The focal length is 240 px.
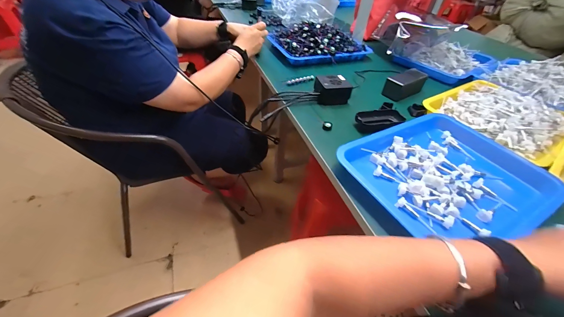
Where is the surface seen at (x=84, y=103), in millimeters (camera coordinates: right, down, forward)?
(-524, -145, 630)

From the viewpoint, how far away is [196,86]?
0.641 m

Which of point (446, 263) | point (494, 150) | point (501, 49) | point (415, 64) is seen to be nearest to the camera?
point (446, 263)

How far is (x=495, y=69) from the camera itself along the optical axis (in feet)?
2.463

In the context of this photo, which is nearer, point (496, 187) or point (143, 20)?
point (496, 187)

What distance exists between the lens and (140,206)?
121.8 centimetres

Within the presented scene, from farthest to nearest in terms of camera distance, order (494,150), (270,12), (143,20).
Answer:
(270,12) > (143,20) > (494,150)

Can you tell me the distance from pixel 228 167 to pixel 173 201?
0.542 meters

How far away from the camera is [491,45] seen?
167.3cm

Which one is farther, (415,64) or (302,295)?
(415,64)

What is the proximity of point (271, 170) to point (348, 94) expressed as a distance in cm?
87.0

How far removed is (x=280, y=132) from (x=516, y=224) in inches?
36.26

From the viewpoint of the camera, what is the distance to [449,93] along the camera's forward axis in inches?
24.68

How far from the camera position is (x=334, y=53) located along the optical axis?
2.527ft

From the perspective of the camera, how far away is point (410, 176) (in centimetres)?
42.3

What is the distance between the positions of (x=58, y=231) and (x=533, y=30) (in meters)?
2.994

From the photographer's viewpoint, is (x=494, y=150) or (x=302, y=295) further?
(x=494, y=150)

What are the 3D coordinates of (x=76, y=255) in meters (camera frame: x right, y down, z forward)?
(-1.023, 0.484, 1.179)

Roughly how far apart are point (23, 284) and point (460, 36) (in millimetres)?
3046

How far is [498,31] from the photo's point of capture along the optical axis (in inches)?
64.70

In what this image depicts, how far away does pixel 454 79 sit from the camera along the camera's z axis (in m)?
0.707

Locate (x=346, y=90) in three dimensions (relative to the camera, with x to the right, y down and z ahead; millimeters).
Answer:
(161, -170, 590)

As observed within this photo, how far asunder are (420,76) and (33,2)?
926 mm
